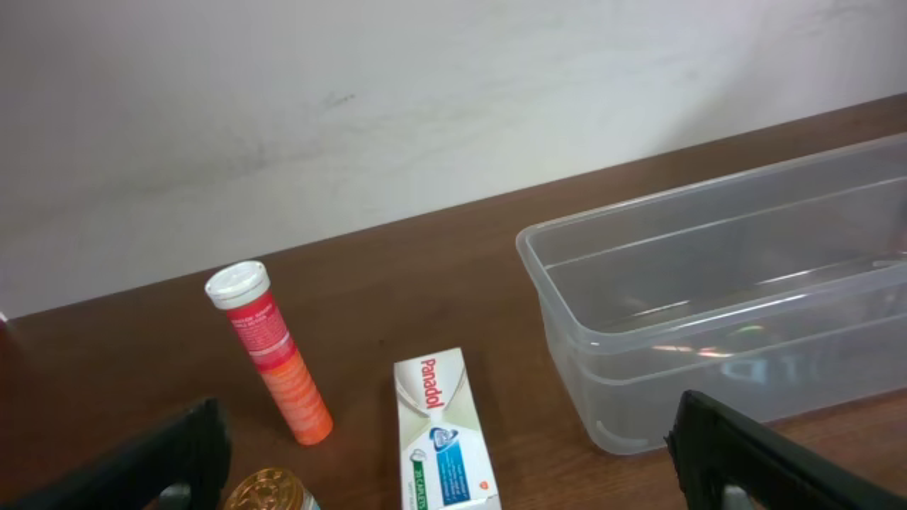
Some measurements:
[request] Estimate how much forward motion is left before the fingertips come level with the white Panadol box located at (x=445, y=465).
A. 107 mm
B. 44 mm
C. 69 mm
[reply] A
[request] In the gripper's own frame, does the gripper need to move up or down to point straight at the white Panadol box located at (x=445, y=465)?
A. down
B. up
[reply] A
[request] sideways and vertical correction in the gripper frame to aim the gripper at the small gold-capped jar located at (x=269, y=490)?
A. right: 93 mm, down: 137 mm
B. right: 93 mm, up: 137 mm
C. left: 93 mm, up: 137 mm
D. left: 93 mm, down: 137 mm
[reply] D
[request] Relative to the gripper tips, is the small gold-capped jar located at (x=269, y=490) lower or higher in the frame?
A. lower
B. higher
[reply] A
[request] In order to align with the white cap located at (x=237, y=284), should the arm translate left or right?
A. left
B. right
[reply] A
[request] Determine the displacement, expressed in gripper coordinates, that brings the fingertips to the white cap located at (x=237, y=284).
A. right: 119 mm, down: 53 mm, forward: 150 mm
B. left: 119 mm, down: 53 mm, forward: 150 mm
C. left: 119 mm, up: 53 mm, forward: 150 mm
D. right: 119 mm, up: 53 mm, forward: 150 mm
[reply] B
